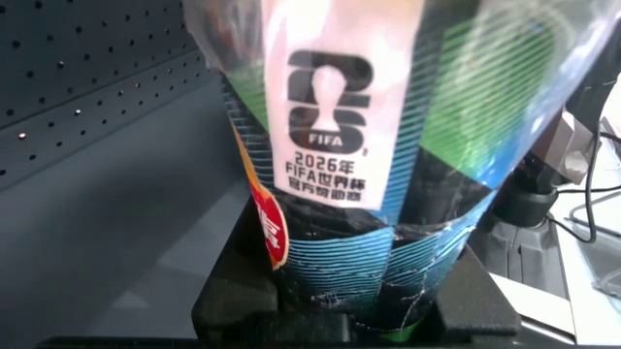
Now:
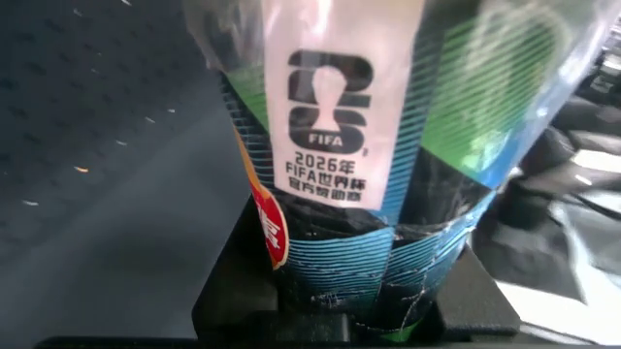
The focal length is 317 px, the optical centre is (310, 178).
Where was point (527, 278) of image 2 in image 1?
[525, 276]
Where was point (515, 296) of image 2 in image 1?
[511, 289]
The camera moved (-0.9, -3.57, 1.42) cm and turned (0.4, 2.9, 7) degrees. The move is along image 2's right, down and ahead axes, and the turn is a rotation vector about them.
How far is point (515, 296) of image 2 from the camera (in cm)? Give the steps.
Match in image 1: (511, 289)
Lens distortion: small
Without the rotation = (511, 289) rotated by (-0.4, -2.9, -7) degrees = (501, 264)
Disparity in y = 264 - 296 = -32 px
Pixels from centre = 264 - 178 = 86 px
Depth = (focal length * move down - pixels from centre * move ahead) / disparity = (317 * (-3.57) - 86 * 1.42) / (-32) = (-1131.69 - 122.12) / (-32) = -1253.81 / (-32) = 39.2 cm
